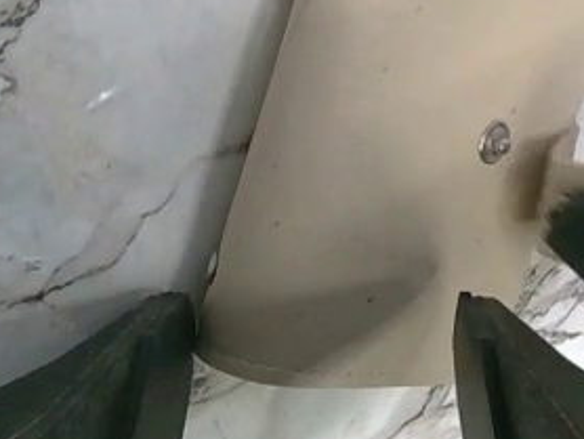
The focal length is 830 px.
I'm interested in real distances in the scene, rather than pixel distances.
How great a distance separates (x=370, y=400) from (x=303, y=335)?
0.052 m

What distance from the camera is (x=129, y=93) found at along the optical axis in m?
0.135

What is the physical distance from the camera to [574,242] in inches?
5.90

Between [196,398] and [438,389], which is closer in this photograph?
[196,398]

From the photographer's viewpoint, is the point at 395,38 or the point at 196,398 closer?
the point at 395,38

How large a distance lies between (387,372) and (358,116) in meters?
0.058

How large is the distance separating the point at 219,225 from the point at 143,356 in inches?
1.54

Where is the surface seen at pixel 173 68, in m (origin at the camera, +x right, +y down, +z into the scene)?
(-0.019, -0.025, 0.138)

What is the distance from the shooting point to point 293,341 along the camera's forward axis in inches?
6.19

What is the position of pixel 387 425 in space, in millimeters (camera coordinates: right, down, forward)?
(25, 52, 209)

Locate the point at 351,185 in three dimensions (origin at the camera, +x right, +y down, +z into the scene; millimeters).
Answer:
(11, -6, 152)

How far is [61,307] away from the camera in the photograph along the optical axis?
14.2 centimetres

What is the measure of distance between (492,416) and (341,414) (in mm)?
83

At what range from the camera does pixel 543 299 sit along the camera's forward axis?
0.231 metres

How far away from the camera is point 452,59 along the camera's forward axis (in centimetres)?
15.2

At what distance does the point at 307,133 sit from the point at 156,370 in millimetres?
48

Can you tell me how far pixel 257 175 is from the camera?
0.148m

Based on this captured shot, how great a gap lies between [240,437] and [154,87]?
0.268 feet

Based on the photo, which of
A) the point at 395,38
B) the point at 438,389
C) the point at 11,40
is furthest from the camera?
the point at 438,389

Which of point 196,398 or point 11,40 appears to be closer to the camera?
point 11,40

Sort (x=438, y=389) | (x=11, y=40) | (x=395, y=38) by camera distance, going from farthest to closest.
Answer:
(x=438, y=389)
(x=395, y=38)
(x=11, y=40)

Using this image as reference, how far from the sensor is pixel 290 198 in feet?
0.486

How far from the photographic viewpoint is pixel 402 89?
14.9 cm
